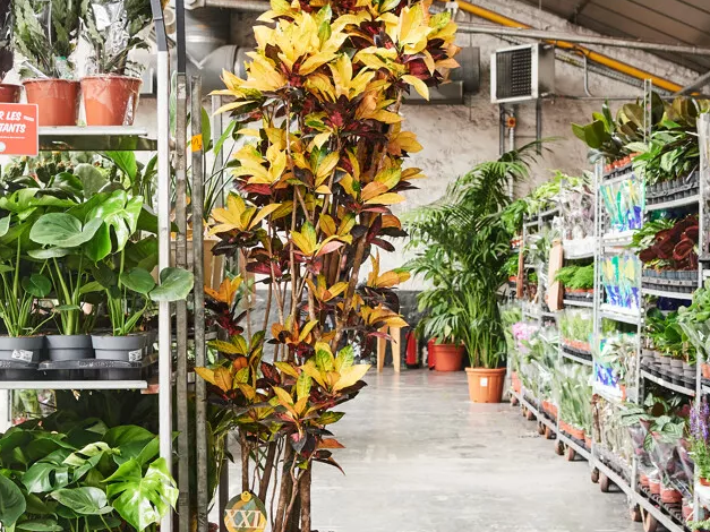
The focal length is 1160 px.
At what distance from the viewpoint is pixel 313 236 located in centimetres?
368

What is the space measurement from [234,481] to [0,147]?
380 cm

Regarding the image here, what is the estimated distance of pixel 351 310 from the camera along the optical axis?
378 cm

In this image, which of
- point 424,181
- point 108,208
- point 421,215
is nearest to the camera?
point 108,208

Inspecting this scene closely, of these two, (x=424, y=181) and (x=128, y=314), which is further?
(x=424, y=181)

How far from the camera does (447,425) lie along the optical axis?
9423 millimetres

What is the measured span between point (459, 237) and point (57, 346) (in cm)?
859

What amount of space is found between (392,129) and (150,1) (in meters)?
0.86

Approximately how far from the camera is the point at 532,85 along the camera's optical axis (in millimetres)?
13697

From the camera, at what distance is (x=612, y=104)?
15.6 m

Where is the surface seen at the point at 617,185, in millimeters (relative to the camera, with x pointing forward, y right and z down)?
(6333, 1439, -443)

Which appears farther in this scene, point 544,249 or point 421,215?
point 421,215

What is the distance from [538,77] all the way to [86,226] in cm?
1099

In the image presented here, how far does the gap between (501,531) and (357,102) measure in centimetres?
278

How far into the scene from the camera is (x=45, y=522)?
11.4ft

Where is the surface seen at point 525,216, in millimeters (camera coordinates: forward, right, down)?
(10380, 1532, -441)

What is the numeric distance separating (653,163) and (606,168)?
4.37 ft

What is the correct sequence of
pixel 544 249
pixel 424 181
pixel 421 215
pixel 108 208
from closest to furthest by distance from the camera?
pixel 108 208, pixel 544 249, pixel 421 215, pixel 424 181

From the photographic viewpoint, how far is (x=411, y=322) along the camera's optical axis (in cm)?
1509

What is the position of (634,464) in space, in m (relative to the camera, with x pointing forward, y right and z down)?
(5.73, 1.39, 0.99)

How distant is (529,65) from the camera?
13773mm

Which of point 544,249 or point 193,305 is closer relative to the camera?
point 193,305

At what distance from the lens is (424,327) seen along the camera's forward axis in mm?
13631
